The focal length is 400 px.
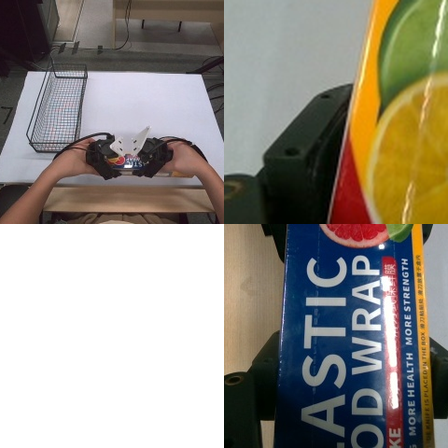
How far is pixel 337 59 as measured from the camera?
0.539ft

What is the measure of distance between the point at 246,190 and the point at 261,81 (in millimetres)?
96

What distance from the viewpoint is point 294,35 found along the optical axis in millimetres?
171

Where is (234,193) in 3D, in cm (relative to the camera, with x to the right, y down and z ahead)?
(-1.8, 1.5, 7.9)

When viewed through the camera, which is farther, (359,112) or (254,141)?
(254,141)

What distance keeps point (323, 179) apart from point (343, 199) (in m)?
0.01

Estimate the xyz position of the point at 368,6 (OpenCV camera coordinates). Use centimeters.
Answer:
(1.4, -4.4, 16.5)

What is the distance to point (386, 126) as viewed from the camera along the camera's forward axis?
67 mm

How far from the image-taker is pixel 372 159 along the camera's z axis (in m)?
0.07

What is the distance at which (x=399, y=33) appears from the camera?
6.7cm

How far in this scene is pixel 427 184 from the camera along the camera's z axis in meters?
0.06

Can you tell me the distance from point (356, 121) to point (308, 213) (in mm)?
22

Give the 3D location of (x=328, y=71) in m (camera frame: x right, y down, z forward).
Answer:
(-0.002, -0.016, 0.165)

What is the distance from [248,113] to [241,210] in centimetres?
10.0

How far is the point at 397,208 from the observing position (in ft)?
0.21

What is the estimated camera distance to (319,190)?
0.261 feet

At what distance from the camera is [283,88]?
16.8 cm
